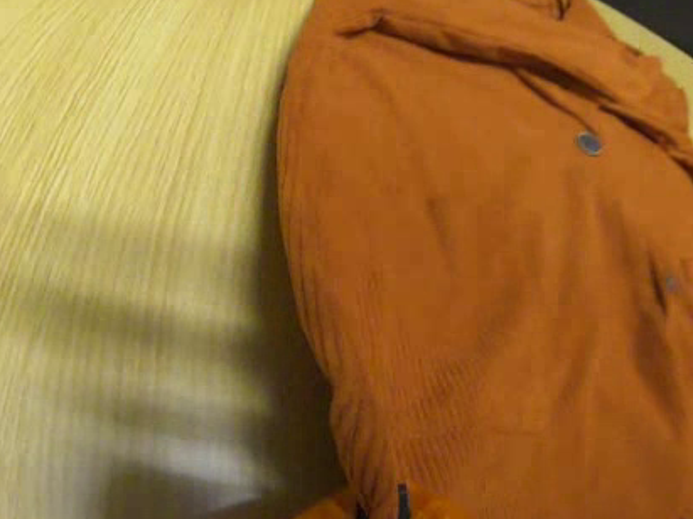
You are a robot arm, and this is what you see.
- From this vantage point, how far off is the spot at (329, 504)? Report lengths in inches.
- The camera is separated from the spot at (329, 504) by 5.0 in.
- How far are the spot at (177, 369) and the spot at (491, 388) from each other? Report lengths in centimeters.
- Measured in 3D, the distance from the spot at (177, 369) to the spot at (491, 388) is 12.0 cm.
